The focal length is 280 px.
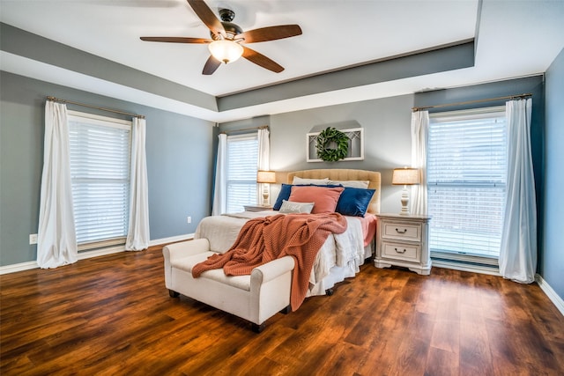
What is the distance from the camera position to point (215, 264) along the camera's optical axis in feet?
7.89

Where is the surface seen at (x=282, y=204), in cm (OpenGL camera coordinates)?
(1, -23, -385)

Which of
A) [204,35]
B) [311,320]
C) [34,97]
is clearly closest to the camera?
[311,320]

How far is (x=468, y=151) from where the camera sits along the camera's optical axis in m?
3.56

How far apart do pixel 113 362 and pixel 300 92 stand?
148 inches

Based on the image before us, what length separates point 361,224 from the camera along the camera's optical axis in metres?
3.36

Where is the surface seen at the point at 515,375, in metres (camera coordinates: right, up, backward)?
(1.37, -1.10, -1.62)

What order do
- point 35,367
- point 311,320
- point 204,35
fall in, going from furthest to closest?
point 204,35 → point 311,320 → point 35,367

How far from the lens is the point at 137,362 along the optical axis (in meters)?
1.72

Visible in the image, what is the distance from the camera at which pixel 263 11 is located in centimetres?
251

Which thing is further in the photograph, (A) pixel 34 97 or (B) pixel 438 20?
(A) pixel 34 97

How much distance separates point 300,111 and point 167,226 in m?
3.20

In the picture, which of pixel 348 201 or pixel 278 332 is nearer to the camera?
pixel 278 332

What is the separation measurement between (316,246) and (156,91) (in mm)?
3391

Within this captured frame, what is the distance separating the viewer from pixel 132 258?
4035 millimetres

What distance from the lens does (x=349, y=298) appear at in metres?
2.71

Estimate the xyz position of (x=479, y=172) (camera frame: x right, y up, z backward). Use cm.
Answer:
(249, 20, -349)

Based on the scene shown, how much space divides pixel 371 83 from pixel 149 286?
358 cm

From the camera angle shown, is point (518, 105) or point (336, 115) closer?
point (518, 105)

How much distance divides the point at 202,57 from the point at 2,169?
107 inches

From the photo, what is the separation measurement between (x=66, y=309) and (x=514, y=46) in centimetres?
464

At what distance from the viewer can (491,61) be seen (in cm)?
286

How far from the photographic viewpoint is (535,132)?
3.17 m
